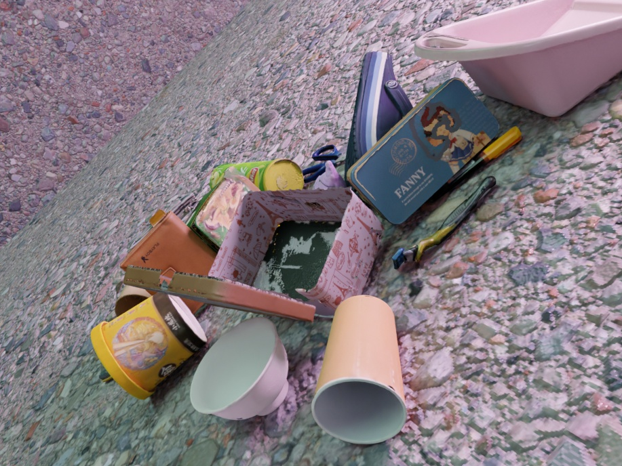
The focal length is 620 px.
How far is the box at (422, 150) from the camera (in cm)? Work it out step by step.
Edge pixels: (365, 202), (479, 100)
Real size parallel to the image plane ≈ 17.7 cm
Apparent size = √((479 - 365)² + (202 - 100)²) = 153 px
Distance from the camera = focal length · real size / apparent size = 620 · 17.7 / 153 = 71.7 cm
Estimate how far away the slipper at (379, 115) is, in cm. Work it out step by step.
Edge pixels: (370, 51), (346, 179)
Real size parallel to the image plane ≈ 17.7 cm
Apparent size = √((370 - 346)² + (179 - 51)²) = 130 px
Distance from the camera = focal length · real size / apparent size = 620 · 17.7 / 130 = 84.4 cm
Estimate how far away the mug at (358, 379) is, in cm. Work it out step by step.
Edge pixels: (359, 295), (358, 444)
Real size parallel to the image plane ≈ 13.4 cm
Apparent size = √((359 - 358)² + (444 - 295)²) = 149 px
Distance from the camera = focal length · real size / apparent size = 620 · 13.4 / 149 = 55.8 cm
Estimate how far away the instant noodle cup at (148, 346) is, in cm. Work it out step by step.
Edge pixels: (106, 371), (193, 315)
Real size parallel to the image plane ≈ 13.9 cm
Apparent size = √((193 - 106)² + (371 - 315)²) = 103 px
Distance from the camera = focal length · real size / apparent size = 620 · 13.9 / 103 = 83.7 cm
